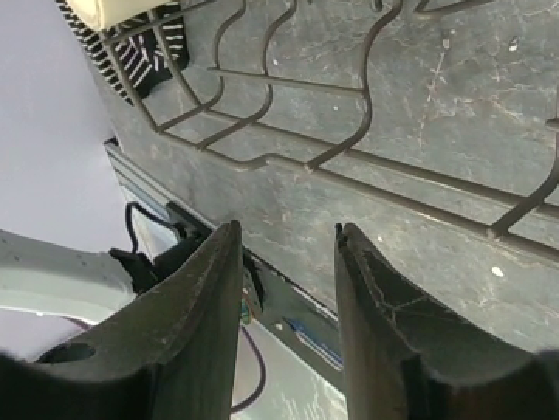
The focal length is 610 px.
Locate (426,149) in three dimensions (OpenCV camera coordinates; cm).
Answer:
(8.0, -3.3, 32.5)

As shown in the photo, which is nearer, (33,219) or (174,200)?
(174,200)

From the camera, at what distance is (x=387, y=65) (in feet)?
1.037

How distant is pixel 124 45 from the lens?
22.75 inches

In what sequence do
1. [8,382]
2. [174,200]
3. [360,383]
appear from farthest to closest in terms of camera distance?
[174,200], [360,383], [8,382]

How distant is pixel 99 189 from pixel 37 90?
18.8cm

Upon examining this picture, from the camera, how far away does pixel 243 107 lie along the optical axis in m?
0.479

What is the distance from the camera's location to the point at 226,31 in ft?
1.445

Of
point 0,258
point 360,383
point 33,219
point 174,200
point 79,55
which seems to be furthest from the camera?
point 33,219

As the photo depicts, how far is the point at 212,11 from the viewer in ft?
1.453

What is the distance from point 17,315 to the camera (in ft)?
3.077

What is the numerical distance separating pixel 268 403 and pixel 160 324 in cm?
85.0

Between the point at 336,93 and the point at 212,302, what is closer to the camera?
the point at 212,302

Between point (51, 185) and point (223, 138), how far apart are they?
0.473m

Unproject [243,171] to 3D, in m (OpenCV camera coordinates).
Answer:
(-0.032, -0.035, 0.542)

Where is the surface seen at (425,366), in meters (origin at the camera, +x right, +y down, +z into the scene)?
(0.016, 0.018, 0.069)

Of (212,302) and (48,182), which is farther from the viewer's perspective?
(48,182)

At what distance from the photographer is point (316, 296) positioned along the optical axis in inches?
21.87

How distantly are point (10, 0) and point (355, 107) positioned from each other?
61.3cm

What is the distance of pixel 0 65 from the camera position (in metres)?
0.803

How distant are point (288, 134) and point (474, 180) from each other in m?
0.159

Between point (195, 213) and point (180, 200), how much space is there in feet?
0.131

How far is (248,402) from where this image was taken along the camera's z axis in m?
0.957
